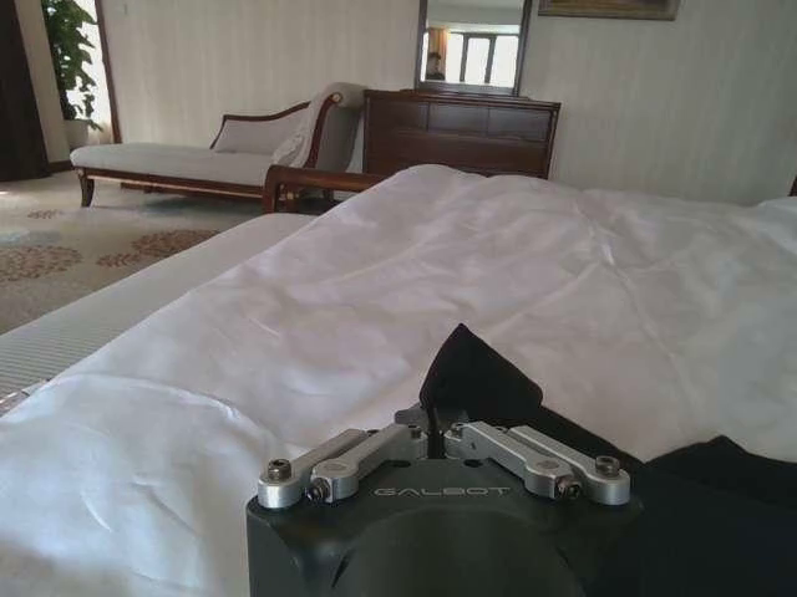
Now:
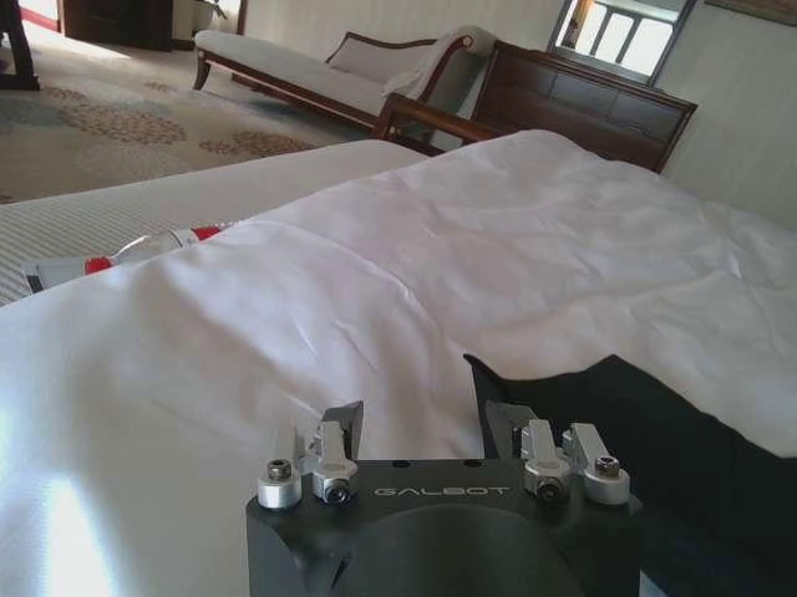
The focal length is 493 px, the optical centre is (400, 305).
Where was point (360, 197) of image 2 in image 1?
[190, 311]
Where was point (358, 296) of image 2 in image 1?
[168, 438]
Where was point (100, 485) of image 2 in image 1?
out of view
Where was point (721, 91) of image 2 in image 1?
[578, 85]
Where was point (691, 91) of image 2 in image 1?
[553, 91]
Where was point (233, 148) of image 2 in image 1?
[134, 256]
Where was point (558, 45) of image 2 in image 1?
[423, 80]
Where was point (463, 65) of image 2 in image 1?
[341, 119]
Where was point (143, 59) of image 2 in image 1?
[21, 190]
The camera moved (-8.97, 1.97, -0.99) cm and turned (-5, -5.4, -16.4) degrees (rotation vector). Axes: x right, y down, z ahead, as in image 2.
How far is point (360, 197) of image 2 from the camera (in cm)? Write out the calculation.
In image 1: (190, 311)
Lens distortion: small
Without the rotation = (190, 311) rotated by (5, 5.4, 16.4) degrees = (254, 217)
Shift in x = 254 - 360 = -106 px
Pixels from centre = 254 - 400 = -146 px
Depth = (focal length * move right - pixels from centre * move ahead) / shift = (493 * (-8.97) - (-146) * (-0.99)) / (-106) = (-4422.21 - 144.54) / (-106) = -4566.75 / (-106) = 43.1 cm
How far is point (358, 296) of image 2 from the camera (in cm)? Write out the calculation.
In image 1: (168, 438)
Lens distortion: small
Without the rotation = (168, 438) rotated by (5, 5.4, 16.4) degrees = (204, 329)
Shift in x = 204 - 358 = -154 px
Pixels from centre = 204 - 400 = -196 px
Depth = (focal length * move right - pixels from centre * move ahead) / shift = (493 * (-8.97) - (-196) * (-0.99)) / (-154) = (-4422.21 - 194.04) / (-154) = -4616.25 / (-154) = 30.0 cm
